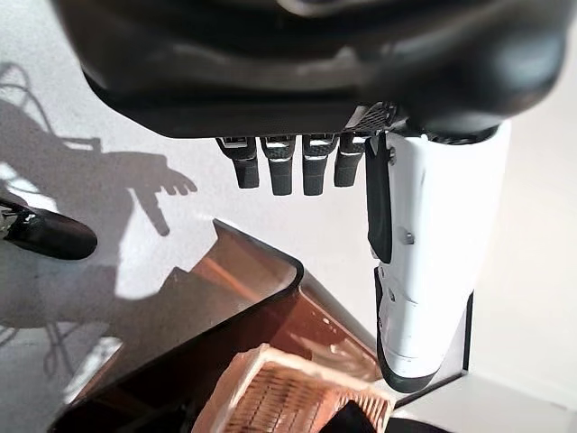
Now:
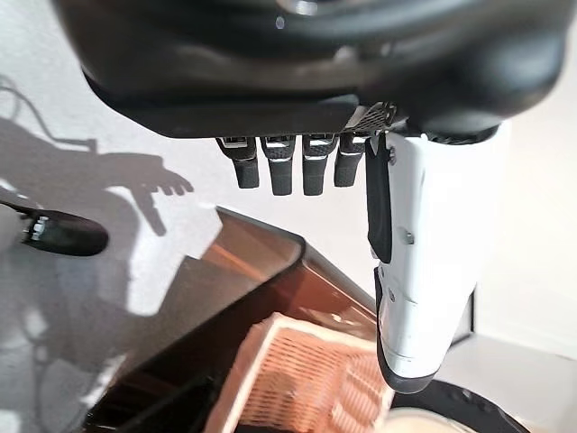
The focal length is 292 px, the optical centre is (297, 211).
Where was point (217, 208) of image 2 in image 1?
[214, 221]
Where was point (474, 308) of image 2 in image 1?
[468, 348]
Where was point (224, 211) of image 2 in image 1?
[221, 225]
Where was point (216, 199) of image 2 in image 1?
[214, 212]
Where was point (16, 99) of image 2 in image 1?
[22, 93]
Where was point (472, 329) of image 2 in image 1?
[465, 367]
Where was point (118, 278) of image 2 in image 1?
[101, 285]
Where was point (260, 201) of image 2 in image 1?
[259, 217]
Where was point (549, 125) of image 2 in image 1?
[552, 169]
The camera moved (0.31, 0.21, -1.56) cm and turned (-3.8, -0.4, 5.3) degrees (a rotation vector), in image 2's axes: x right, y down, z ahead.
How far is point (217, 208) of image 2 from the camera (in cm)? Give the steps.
Same point in image 1: (214, 221)
Lens distortion: small
With the camera's turn undone = (214, 221) rotated by (3.8, 0.4, -5.3) degrees = (217, 209)
Parallax in y = 209 - 208 = 1 px, too small to triangulate
Depth ~ 62.3 cm
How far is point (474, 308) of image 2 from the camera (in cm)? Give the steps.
Same point in image 1: (468, 348)
Lens distortion: small
With the camera's turn undone = (468, 348) rotated by (3.8, 0.4, -5.3) degrees = (477, 310)
Parallax in x = 477 - 474 = 3 px, too small to triangulate
Depth ~ 150.9 cm
